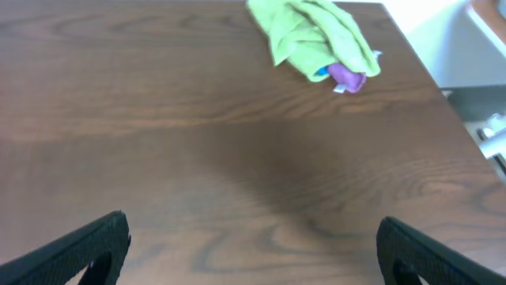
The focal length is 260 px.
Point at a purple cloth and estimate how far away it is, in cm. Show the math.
Pixel: (349, 78)
Edges: (328, 70), (362, 85)
Apparent size = √((362 - 328)² + (85 - 70)²) = 37 px
True size ≈ 7.1 cm
Distance = focal length · true size / apparent size = 260 · 7.1 / 37 = 49.9 cm
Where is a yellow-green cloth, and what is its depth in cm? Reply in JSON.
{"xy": [311, 31], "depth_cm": 49.4}
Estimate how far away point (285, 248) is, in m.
0.36
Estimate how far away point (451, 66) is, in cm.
111.3
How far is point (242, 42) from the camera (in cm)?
54.5
